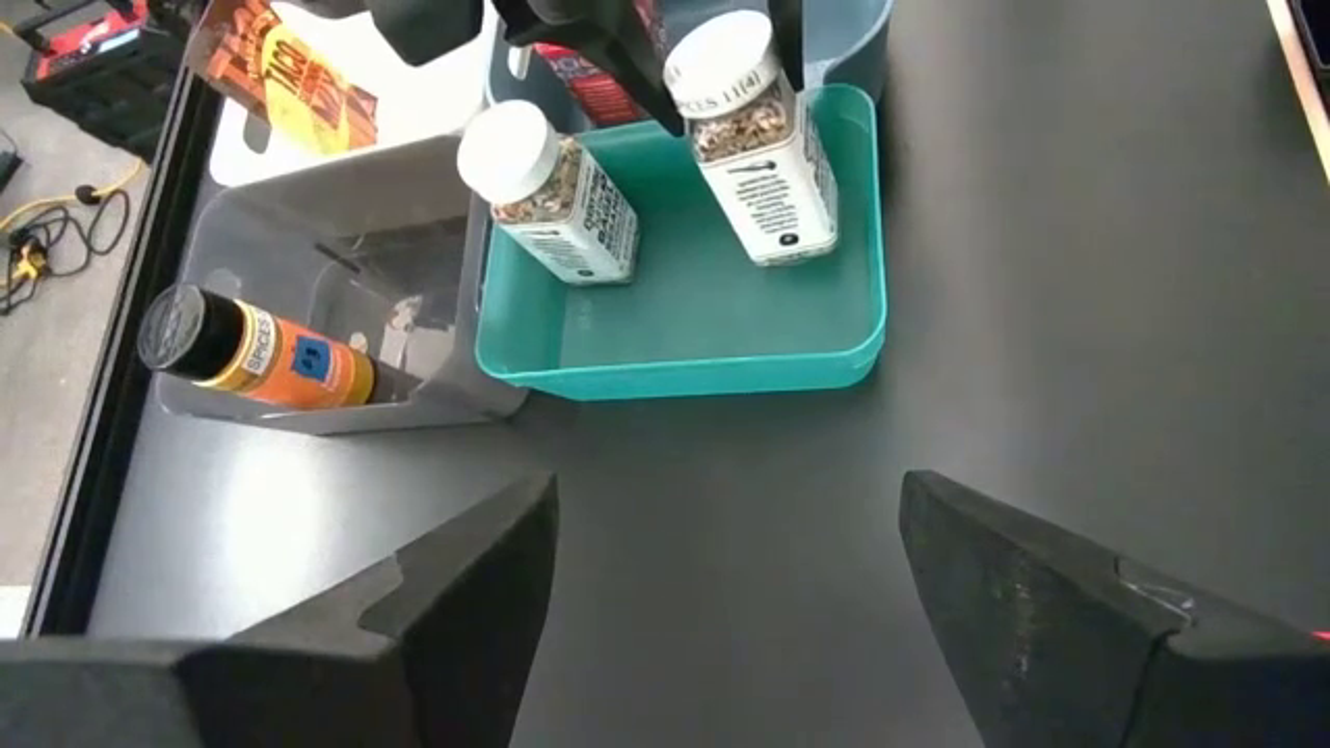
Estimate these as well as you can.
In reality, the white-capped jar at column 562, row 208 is 5cm wide.
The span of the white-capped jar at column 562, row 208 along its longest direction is 11cm.
